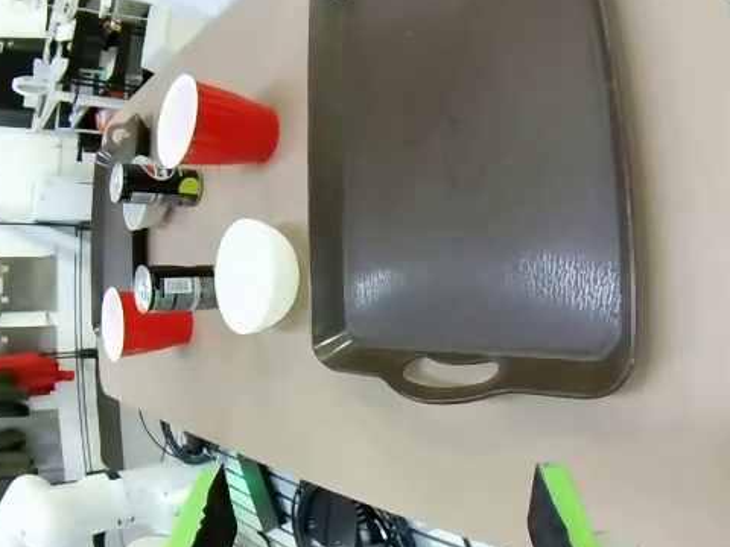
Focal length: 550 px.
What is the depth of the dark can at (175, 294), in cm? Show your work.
Actual size ≈ 4.8 cm
Edge pixels: (175, 266), (175, 310)
Size in pixels = 310 - 266 = 44 px
Distance = focal length × actual size / size in pixels = 550 × 4.8 / 44 = 60.0 cm
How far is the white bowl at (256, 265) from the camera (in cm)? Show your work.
Actual size ≈ 10.5 cm
Edge pixels: (257, 221), (257, 331)
Size in pixels = 331 - 221 = 110 px
Distance = focal length × actual size / size in pixels = 550 × 10.5 / 110 = 52.5 cm
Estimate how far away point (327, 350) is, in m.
0.478
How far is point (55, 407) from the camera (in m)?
3.618
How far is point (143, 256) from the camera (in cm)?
85.2
